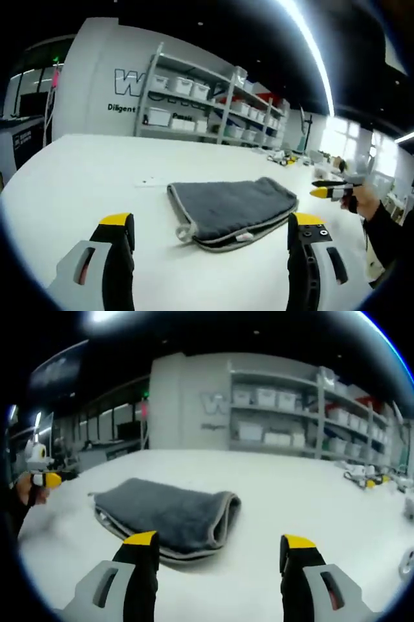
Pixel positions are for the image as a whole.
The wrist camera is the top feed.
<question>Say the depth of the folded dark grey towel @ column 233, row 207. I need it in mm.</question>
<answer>261 millimeters</answer>
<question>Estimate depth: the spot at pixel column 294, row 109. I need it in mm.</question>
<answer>5021 millimeters</answer>
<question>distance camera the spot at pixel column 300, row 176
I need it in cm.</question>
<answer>76.1 centimeters</answer>
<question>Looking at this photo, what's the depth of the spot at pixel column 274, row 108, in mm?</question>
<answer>3497 millimeters</answer>
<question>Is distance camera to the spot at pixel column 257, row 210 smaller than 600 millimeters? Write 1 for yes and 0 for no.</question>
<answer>1</answer>
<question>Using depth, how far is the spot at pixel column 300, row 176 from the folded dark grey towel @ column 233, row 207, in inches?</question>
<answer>29.7 inches</answer>
